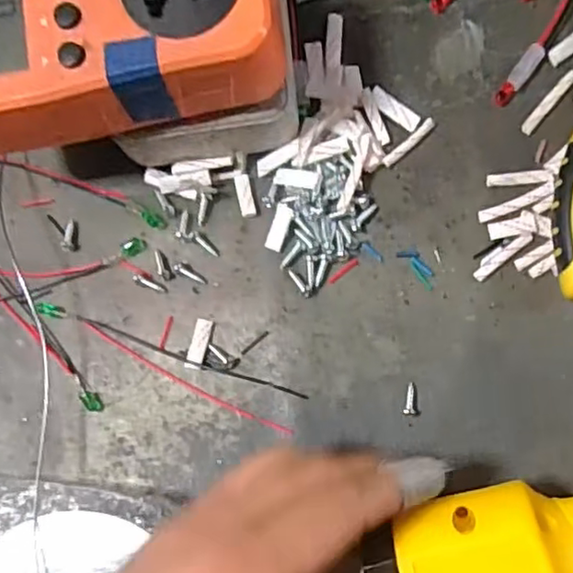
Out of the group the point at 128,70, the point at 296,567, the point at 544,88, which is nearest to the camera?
the point at 296,567

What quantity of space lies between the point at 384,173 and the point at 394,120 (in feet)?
0.072

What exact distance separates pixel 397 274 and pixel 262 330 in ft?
0.204

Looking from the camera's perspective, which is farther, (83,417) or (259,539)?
(83,417)

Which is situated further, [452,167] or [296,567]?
[452,167]

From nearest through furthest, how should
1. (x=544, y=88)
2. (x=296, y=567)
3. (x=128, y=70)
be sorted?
(x=296, y=567)
(x=128, y=70)
(x=544, y=88)

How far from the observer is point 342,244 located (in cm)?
26.8

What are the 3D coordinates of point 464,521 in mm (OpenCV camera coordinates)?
(59, 78, 191)

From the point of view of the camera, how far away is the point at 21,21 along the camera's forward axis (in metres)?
0.245

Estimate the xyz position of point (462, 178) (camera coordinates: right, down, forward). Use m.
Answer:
(0.075, -0.044, 0.269)

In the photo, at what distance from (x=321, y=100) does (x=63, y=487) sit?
0.632 ft

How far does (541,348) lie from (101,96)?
18.8 cm

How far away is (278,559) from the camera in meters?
0.161

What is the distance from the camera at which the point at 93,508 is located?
9.37 inches

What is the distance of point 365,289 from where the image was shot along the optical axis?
0.867 ft

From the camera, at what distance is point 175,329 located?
0.276 meters

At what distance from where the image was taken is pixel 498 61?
0.278 metres

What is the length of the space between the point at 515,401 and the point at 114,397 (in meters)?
0.171

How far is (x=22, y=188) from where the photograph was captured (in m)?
0.306

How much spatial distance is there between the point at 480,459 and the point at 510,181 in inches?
4.59

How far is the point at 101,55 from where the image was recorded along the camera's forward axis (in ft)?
0.769

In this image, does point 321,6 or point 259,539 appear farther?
point 321,6

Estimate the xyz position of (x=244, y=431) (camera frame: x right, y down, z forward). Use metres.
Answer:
(-0.018, 0.062, 0.258)
